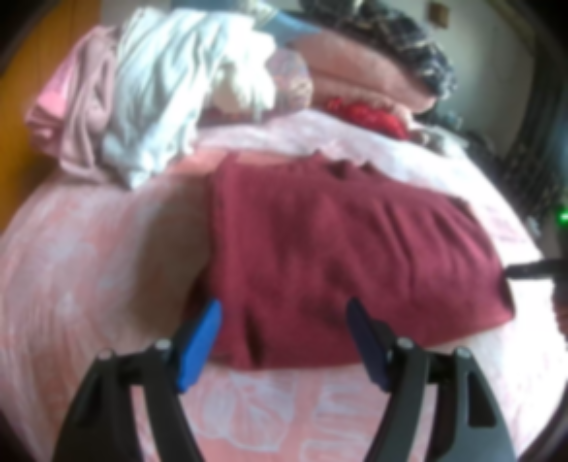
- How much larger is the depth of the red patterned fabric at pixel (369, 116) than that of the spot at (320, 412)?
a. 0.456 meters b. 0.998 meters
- a
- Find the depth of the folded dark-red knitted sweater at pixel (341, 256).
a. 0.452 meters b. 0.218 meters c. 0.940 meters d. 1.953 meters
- b
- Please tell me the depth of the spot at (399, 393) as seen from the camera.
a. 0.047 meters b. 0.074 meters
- a
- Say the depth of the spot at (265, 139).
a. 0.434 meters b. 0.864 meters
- a
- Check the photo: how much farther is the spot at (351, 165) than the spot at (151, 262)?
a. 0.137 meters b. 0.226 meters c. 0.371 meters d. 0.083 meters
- a
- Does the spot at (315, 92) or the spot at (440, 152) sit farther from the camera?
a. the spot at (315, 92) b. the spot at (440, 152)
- a
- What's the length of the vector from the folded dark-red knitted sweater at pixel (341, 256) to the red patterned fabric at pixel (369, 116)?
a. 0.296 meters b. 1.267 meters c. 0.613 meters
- c
